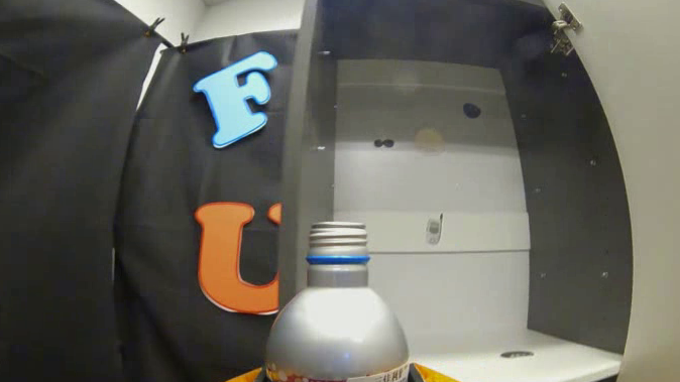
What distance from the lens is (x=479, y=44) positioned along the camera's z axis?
0.534 metres

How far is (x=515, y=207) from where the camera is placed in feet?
1.718

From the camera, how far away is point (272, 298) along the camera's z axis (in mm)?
650

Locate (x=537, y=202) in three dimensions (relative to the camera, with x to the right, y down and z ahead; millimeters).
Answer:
(340, 13, 484)

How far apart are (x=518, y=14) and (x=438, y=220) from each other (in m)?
0.435

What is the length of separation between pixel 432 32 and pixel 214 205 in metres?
0.648

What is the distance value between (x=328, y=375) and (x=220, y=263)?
2.220 ft

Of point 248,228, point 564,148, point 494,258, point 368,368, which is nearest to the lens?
point 368,368

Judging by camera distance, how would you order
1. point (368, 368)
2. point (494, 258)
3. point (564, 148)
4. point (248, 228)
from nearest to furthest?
point (368, 368)
point (564, 148)
point (494, 258)
point (248, 228)

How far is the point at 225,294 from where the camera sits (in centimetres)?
66.4

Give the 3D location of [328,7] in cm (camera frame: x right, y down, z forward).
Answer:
(-2.0, -33.8, 44.3)

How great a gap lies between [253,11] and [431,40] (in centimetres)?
147.1

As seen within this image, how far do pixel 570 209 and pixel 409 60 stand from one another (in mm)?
468

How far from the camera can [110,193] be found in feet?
2.333

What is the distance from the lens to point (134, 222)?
733 millimetres

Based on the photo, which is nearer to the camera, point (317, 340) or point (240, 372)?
point (317, 340)

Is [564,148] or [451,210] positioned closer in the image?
[564,148]

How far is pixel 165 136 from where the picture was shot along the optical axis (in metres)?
0.841

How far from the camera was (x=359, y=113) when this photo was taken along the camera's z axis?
1.977 ft

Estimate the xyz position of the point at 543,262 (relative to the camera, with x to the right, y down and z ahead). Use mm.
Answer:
(338, 125, 447)

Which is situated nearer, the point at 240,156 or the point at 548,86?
the point at 548,86

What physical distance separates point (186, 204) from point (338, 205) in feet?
1.488

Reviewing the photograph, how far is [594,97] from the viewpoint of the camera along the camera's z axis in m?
0.306
